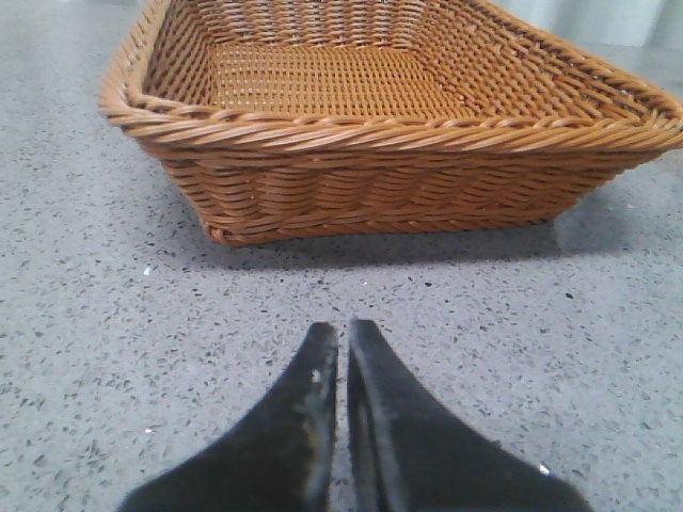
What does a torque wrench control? How tightly a bolt is turned
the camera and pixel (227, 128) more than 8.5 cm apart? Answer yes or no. Yes.
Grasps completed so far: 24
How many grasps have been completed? 24 grasps have been completed so far.
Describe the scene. A brown woven basket sits on a speckled grey surface. The dark, blurry tips of a gripper point toward it from the bottom of the view.
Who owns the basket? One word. Unknown
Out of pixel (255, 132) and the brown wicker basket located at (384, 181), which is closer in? It looks like pixel (255, 132) is nearer.
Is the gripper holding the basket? No, the gripper isn't holding the basket.
